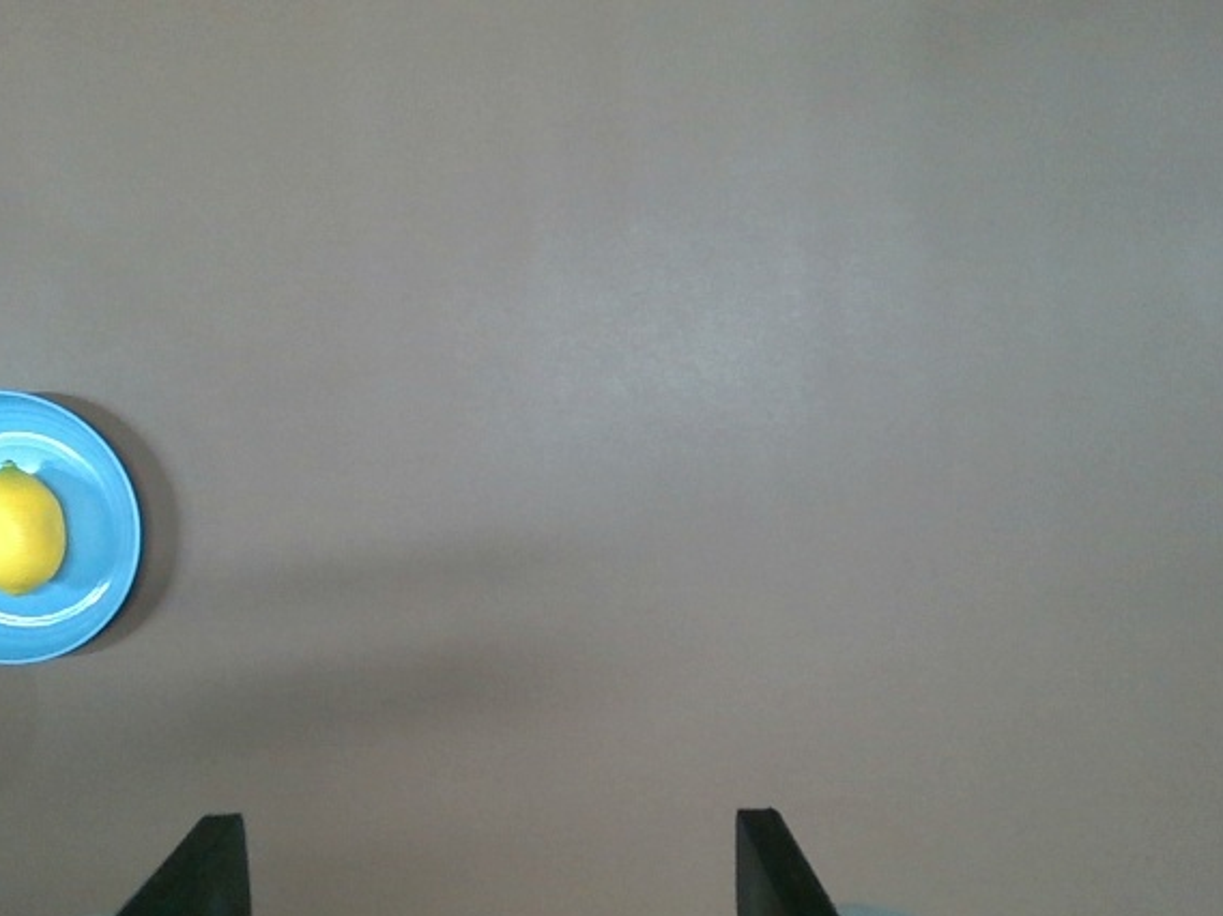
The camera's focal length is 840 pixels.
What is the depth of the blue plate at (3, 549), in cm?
60.8
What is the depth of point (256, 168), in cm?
58.7
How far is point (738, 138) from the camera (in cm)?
58.3
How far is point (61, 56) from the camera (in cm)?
58.0
